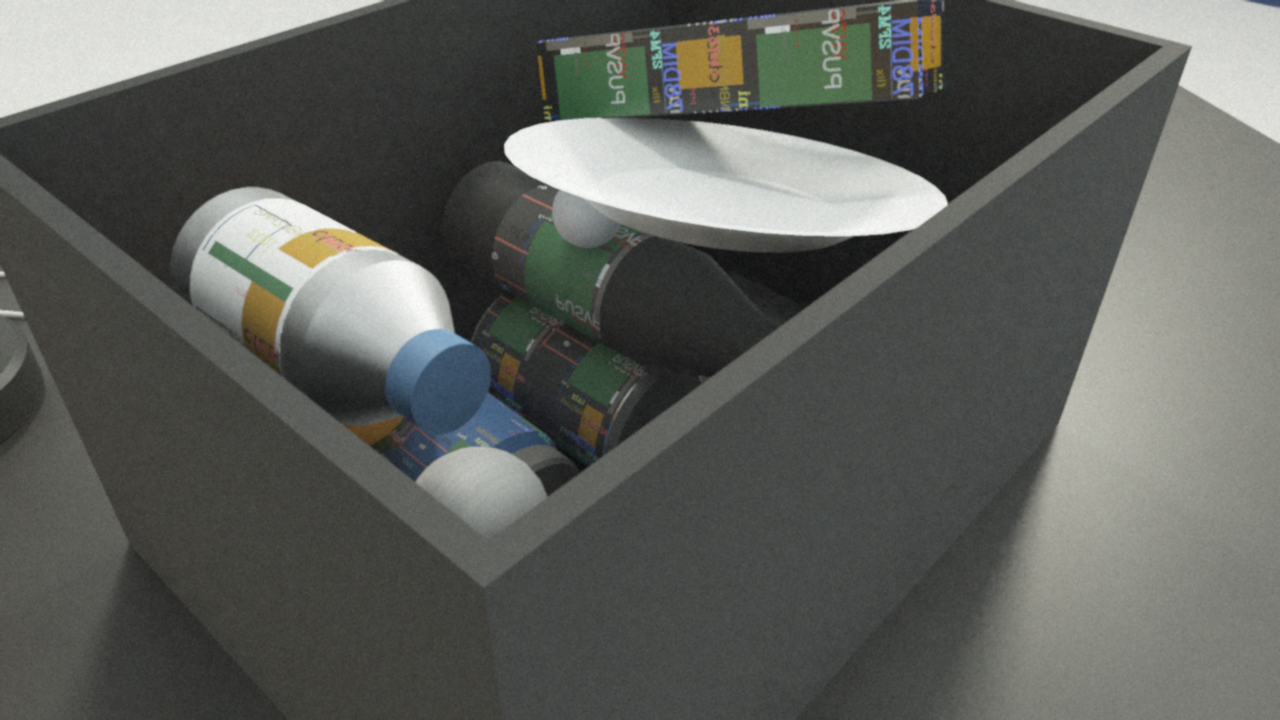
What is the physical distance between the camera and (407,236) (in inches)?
21.26

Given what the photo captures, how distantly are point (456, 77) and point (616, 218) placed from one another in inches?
6.93

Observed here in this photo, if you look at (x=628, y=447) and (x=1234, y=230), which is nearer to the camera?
(x=628, y=447)

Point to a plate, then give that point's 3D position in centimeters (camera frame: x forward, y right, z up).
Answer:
(724,182), at (46.3, 3.9, 8.1)

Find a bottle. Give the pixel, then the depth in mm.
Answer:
(329,311), 304 mm

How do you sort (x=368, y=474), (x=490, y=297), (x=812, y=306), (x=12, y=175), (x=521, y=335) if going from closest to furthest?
(x=368, y=474), (x=812, y=306), (x=12, y=175), (x=521, y=335), (x=490, y=297)

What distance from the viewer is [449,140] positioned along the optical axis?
533mm

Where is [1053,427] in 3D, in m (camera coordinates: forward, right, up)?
(0.568, 0.232, -0.038)

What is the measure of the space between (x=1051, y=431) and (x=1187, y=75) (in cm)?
249.6

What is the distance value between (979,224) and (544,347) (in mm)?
243

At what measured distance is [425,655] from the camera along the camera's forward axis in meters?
0.26

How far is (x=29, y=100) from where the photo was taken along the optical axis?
8.106 ft

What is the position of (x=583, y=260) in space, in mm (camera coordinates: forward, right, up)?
(468, -26, 46)

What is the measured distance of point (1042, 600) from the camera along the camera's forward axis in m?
0.48

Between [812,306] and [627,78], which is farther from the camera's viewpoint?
[627,78]

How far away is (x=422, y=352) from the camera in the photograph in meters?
0.30

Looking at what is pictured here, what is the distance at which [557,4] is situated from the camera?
0.55 metres

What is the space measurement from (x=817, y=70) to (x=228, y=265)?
0.25 metres

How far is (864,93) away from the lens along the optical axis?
42.5 cm
